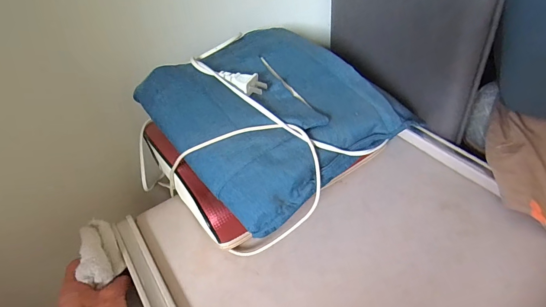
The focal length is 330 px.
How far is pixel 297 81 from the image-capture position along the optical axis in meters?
0.414

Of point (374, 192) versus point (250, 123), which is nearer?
point (250, 123)

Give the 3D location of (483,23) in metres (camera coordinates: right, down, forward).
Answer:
(0.249, -0.154, 0.388)

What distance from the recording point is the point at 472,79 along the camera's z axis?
17.00 inches

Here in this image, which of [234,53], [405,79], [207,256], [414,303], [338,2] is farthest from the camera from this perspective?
[338,2]

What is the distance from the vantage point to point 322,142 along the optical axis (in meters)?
0.357

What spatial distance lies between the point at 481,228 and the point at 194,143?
34.8 centimetres

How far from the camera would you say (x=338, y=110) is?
391mm

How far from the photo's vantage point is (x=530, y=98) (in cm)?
42.3

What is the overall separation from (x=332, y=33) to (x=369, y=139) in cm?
29.1

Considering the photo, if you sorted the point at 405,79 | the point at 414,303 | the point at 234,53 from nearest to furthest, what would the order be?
the point at 414,303 → the point at 234,53 → the point at 405,79

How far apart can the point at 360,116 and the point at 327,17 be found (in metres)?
0.294

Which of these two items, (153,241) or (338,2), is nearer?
(153,241)

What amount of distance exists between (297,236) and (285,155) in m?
0.119

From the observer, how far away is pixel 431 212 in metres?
0.412

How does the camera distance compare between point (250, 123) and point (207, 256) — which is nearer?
point (250, 123)

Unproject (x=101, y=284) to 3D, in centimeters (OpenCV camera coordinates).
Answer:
(-19.0, 14.5, 36.4)

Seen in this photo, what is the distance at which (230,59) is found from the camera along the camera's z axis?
0.426 metres

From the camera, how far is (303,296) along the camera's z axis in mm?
344

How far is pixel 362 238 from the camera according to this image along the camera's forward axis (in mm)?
390

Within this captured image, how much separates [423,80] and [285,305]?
360 millimetres

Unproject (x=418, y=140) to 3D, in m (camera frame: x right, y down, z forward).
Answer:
(0.223, -0.020, 0.504)

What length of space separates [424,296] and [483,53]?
11.75 inches
